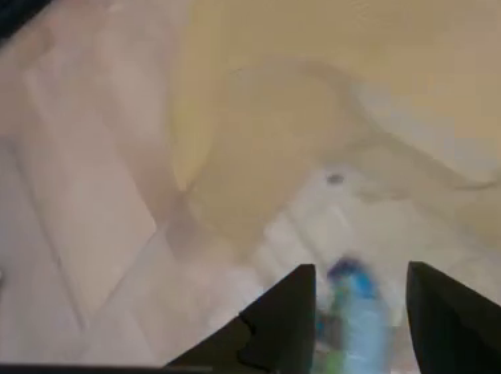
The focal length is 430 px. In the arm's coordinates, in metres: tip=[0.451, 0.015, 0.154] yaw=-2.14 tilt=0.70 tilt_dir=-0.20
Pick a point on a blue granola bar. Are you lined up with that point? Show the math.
Blue granola bar: pixel (354, 346)
Spot straight below the gripper: (407, 317)
Gap right in the image ≈ -0.027 m
Gap up in the image ≈ -0.016 m
Image right, in the arm's axes = (cos(yaw), sin(yaw)) = (cos(-2.14), sin(-2.14)) = (-0.539, -0.842)
Image up, in the arm's axes = (-sin(yaw), cos(yaw)) = (0.842, -0.539)
Move = gap right × image right + gap up × image up = -0.027 × (-0.539, -0.842) + (-0.016) × (0.842, -0.539) = (0.001, 0.031) m
Target = tip + move = (0.451, 0.015) + (0.001, 0.031) = (0.452, 0.046) m
Distance to move = √(0.001² + 0.031²) = 0.031 m
Lined up (within 0.02 m)? 0.031 ≥ 0.02, so no
